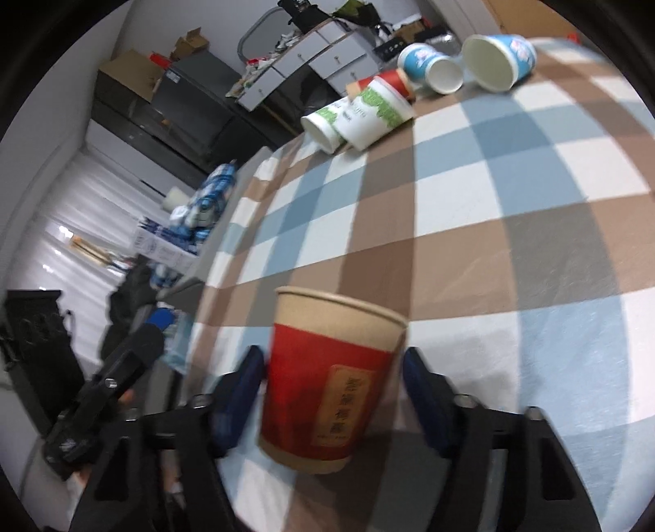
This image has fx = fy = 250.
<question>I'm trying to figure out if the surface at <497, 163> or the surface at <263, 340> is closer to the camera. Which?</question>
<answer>surface at <497, 163></answer>
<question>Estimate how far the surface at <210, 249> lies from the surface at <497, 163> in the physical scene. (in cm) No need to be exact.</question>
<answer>41</answer>
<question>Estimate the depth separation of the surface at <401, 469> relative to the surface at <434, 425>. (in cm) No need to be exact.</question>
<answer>3</answer>
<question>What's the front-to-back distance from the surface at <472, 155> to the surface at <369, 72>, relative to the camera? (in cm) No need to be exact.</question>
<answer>94</answer>
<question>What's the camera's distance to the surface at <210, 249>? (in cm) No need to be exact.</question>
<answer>39</answer>
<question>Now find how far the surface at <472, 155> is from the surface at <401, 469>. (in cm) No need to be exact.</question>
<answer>22</answer>
